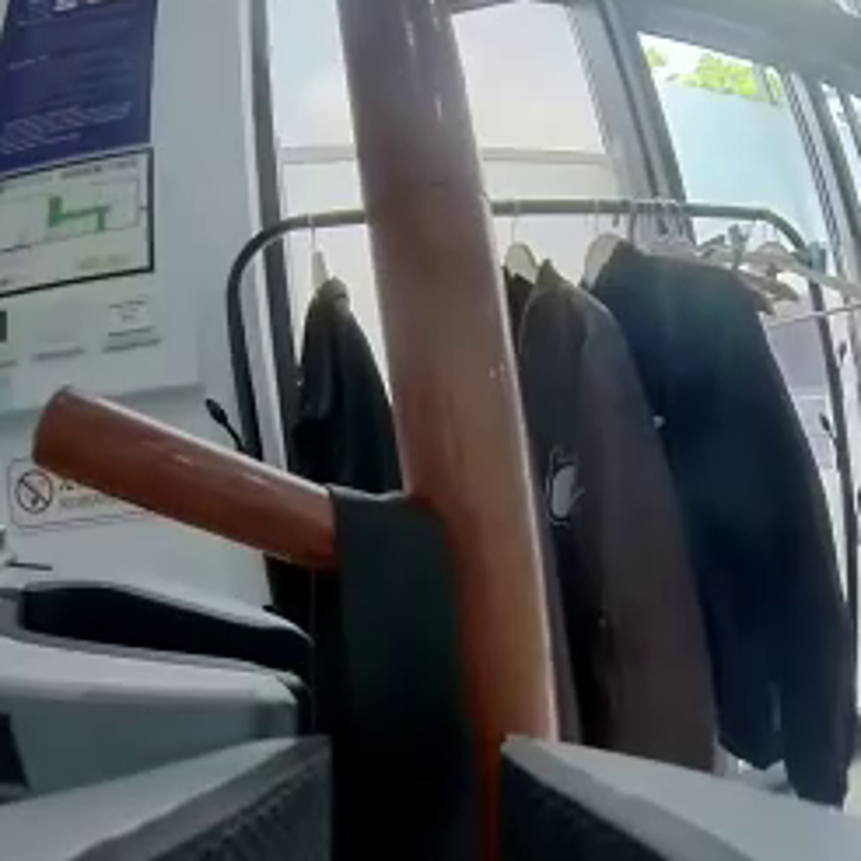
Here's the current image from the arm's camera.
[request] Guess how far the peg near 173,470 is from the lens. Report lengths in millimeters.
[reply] Somewhere near 95 millimeters.
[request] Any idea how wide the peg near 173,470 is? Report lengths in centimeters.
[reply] Around 1.6 centimeters, I'd say.
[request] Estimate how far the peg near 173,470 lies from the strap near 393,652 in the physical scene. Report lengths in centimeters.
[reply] My estimate is 5.8 centimeters.
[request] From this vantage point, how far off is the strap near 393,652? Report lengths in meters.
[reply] 0.108 meters.
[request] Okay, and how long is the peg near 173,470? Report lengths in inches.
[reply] Best guess, 2.5 inches.
